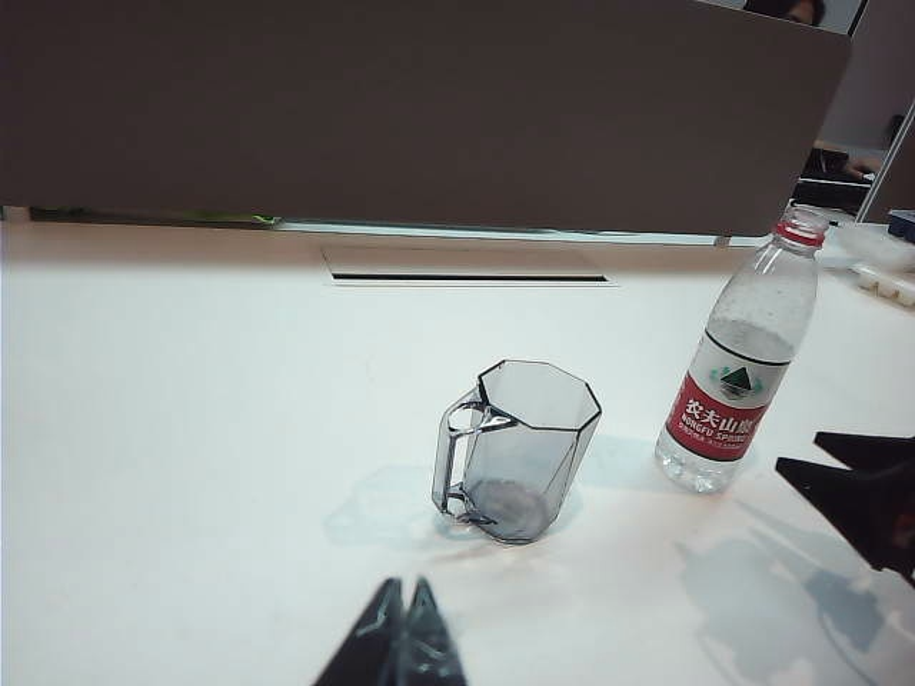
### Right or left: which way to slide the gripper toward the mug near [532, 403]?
Right.

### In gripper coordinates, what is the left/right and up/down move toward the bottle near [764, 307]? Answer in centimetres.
21.2 centimetres to the right and 11.9 centimetres down.

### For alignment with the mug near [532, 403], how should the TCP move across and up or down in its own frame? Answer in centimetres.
5.0 centimetres to the right and 17.3 centimetres down.

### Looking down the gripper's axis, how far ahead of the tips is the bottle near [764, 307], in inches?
13.7 inches.

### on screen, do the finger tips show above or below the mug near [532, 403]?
Below.

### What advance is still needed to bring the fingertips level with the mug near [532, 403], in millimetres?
308 millimetres.

